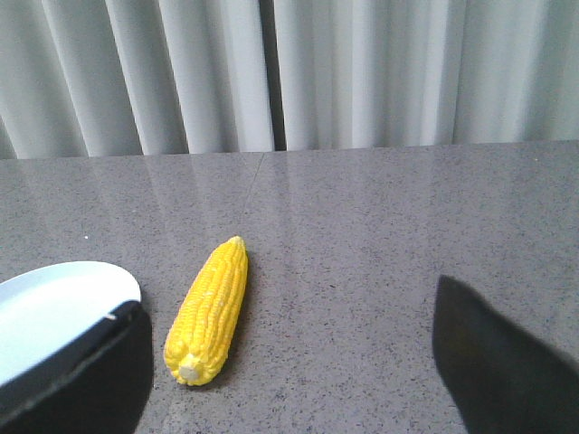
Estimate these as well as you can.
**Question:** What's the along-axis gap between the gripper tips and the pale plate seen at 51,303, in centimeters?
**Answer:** ~29.7 centimeters

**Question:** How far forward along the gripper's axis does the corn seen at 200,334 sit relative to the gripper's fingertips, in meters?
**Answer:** ~0.190 meters

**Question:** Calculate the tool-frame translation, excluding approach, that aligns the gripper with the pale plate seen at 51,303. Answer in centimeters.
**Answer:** 24.6 centimeters left, 18.3 centimeters down

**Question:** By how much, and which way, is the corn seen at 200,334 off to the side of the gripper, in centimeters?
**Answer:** 7.1 centimeters left

